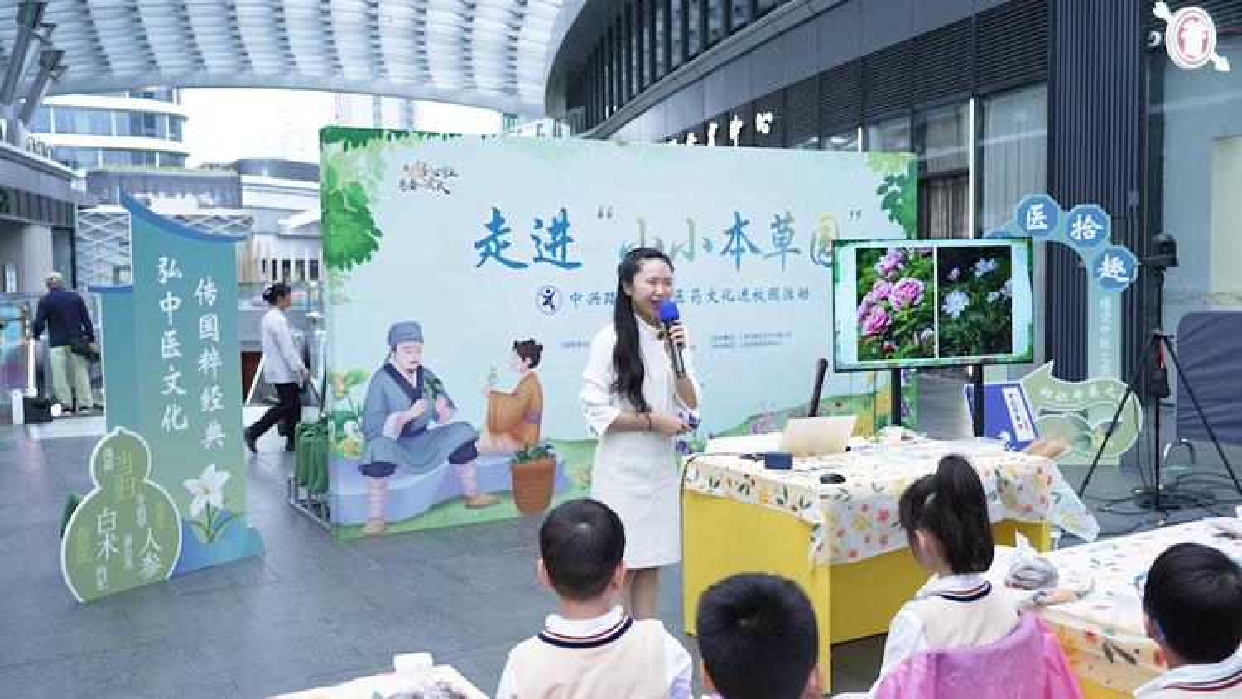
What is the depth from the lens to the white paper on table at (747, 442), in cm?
403.5
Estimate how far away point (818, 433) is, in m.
3.908
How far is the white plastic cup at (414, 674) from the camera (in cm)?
194.2
